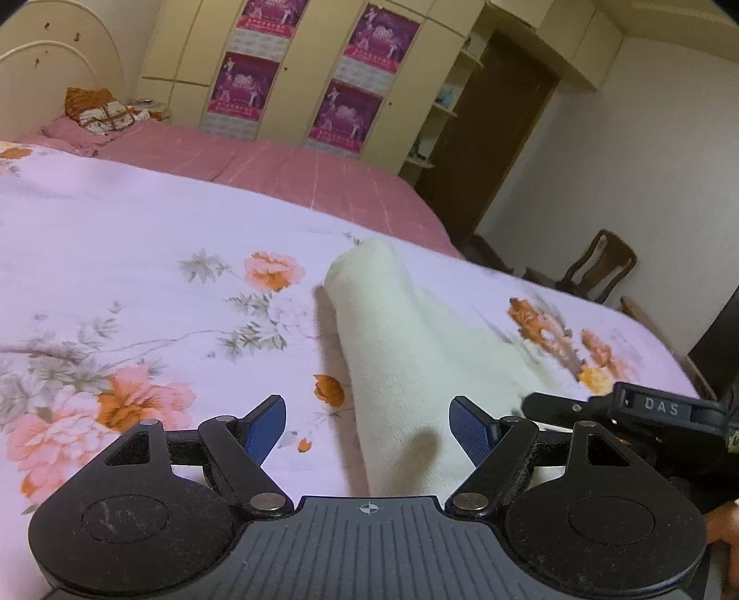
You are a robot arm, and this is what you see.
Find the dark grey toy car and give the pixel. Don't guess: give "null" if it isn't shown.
null
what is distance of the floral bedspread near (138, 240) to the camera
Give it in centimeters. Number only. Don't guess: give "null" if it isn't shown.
24.5
